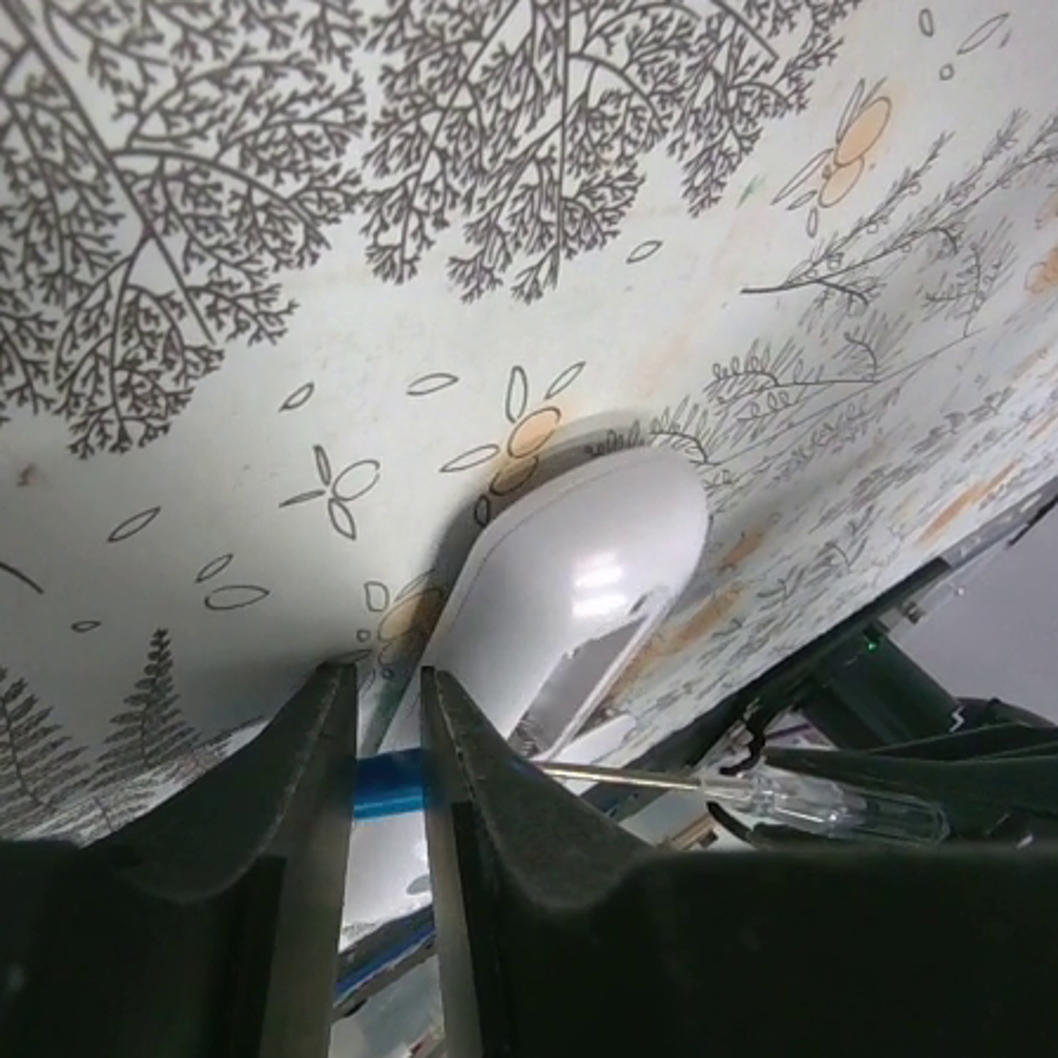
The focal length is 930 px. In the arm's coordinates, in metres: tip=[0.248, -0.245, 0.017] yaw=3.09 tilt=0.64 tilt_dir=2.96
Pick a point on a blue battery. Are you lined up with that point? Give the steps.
Blue battery: pixel (390, 787)
Where the gripper would land if lowered straight down: (363, 661)
Offset right in the picture ≈ -0.008 m (measured parallel to the ground, though from here the point appears right of the landing spot)
Offset up in the picture ≈ -0.006 m
Picture right, in the arm's axes = (cos(yaw), sin(yaw)) = (cos(3.09), sin(3.09)) = (-0.999, 0.052)
Picture up, in the arm's axes = (-sin(yaw), cos(yaw)) = (-0.052, -0.999)
Move = offset right * picture right + offset up * picture up = -0.008 * (-0.999, 0.052) + (-0.006) * (-0.052, -0.999) = (0.008, 0.006) m
Target = tip + move = (0.248, -0.245) + (0.008, 0.006) = (0.256, -0.239) m
Length of the move = sqrt(0.008^2 + 0.006^2) = 0.010 m
Lined up (within 0.02 m)? 0.010 < 0.02, so yes
